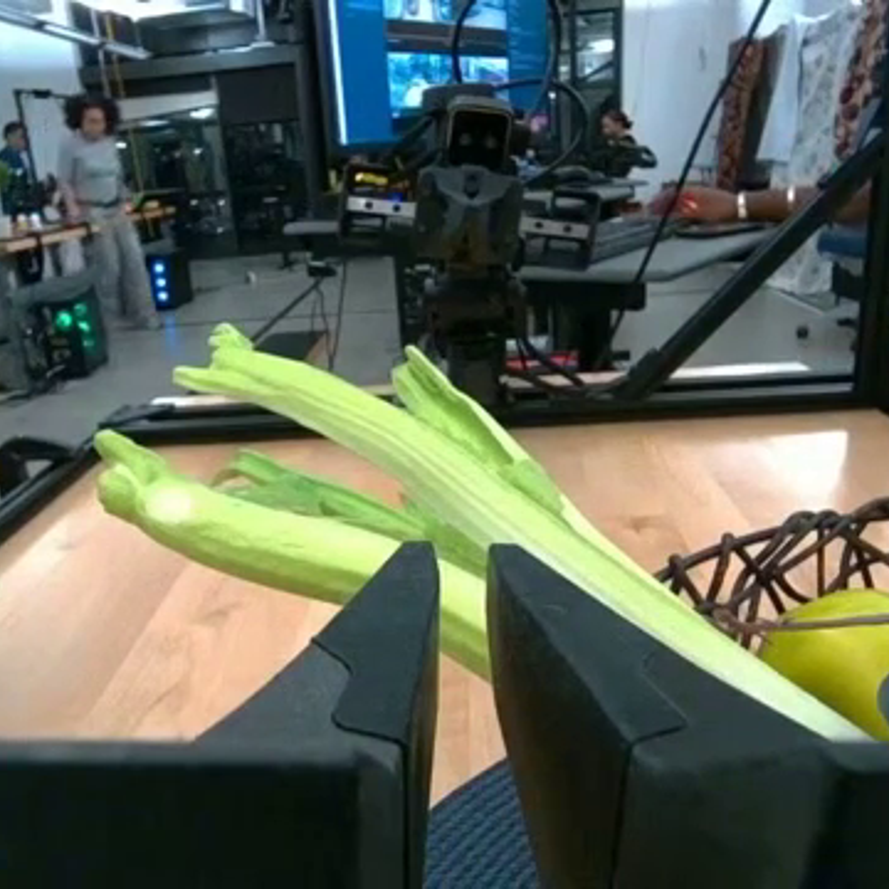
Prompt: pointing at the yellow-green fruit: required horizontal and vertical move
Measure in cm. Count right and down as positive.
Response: (10.2, 6.2)

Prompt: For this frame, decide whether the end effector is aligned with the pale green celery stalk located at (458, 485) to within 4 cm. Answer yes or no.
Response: yes

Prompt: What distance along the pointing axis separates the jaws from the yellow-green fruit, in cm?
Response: 7.3

